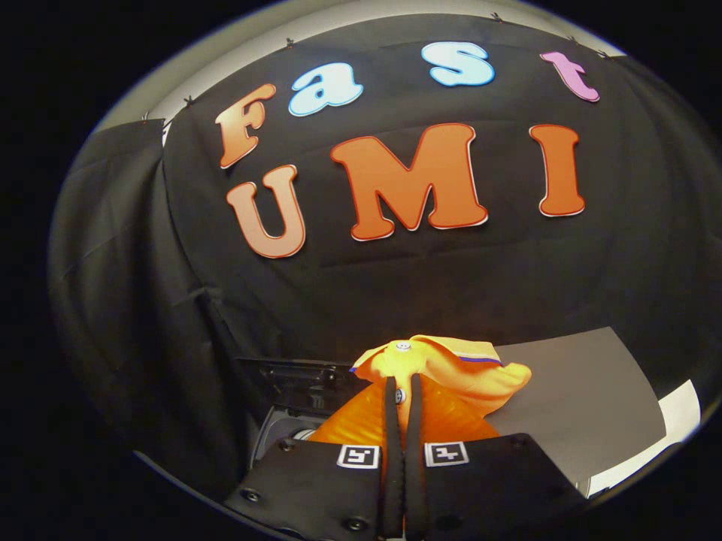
1. Which is further off, the surface at (x=245, y=434) or the washing machine @ (x=291, y=428)? Answer in a sentence.
My answer is the surface at (x=245, y=434).
2. Can you see whether the surface at (x=365, y=314) or the surface at (x=499, y=273) is farther from the camera? Answer in a sentence.
I think the surface at (x=365, y=314).
3. Please tell me the depth of the surface at (x=207, y=237) as seen from the camera. Answer in a sentence.
I'd estimate 0.879 metres.
